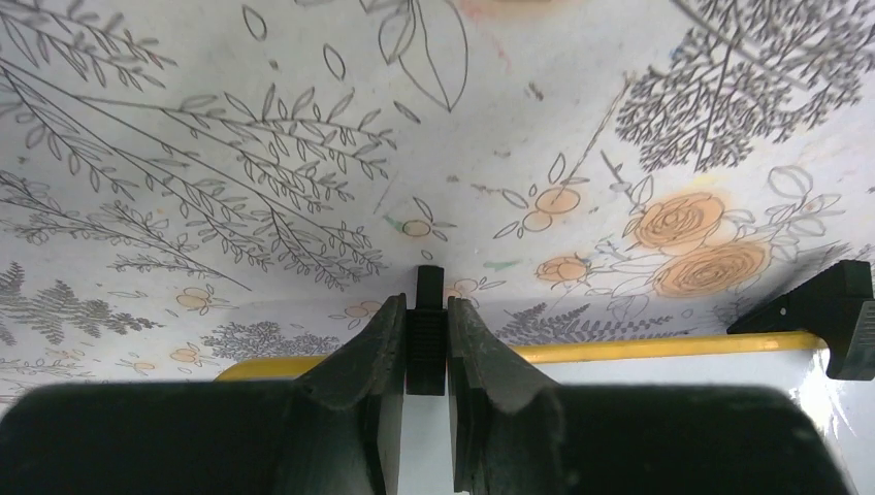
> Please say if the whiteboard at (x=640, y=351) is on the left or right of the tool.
Going by the photo, right.
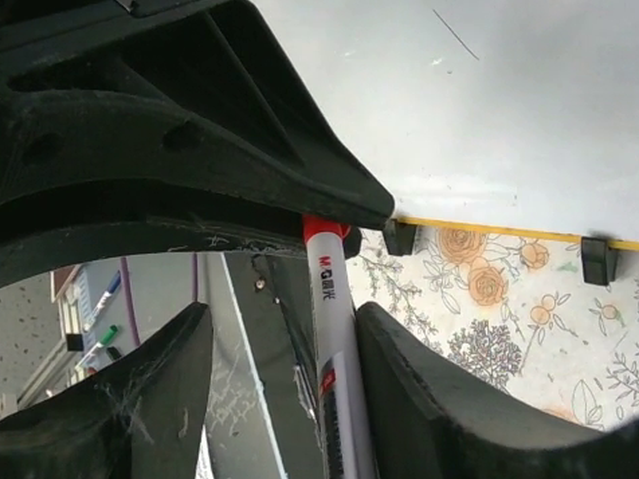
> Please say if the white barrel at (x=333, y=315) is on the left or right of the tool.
Going by the photo, right.
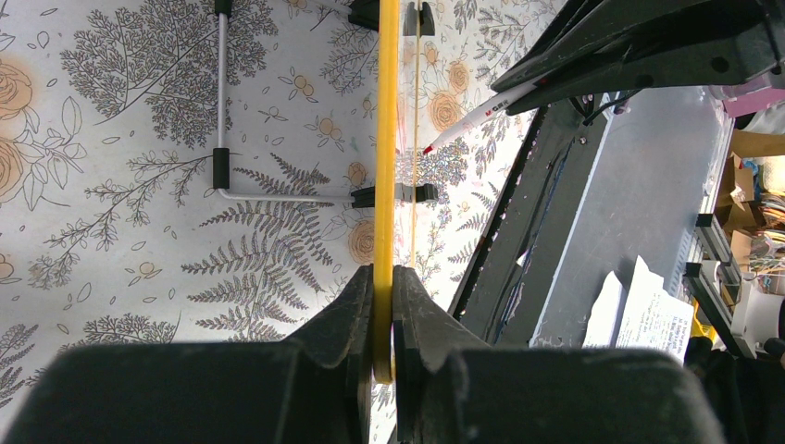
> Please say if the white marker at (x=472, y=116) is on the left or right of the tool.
Going by the photo, right.
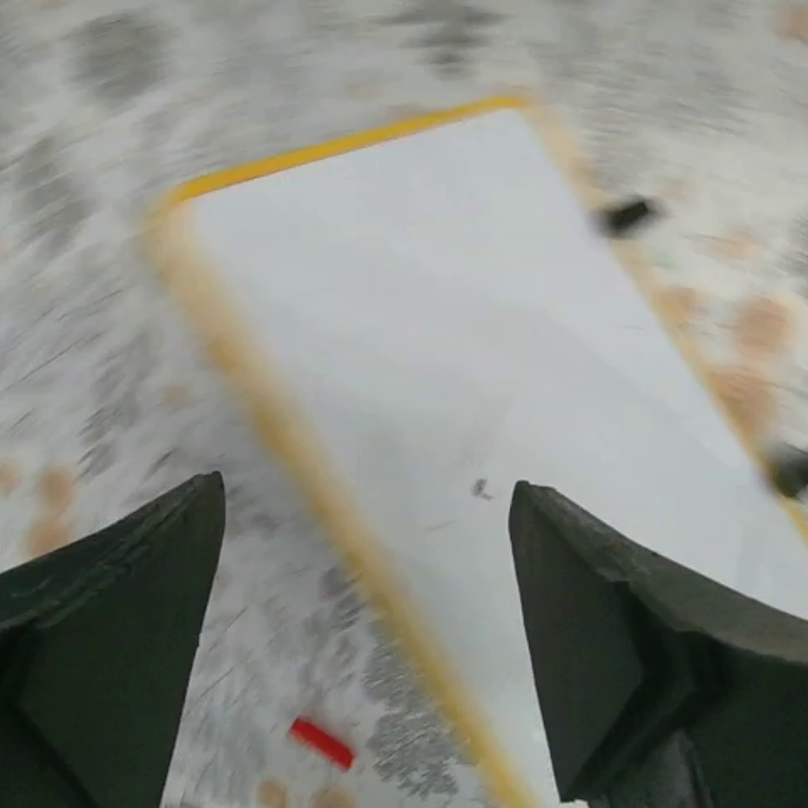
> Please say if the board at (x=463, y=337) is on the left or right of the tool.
Going by the photo, right.
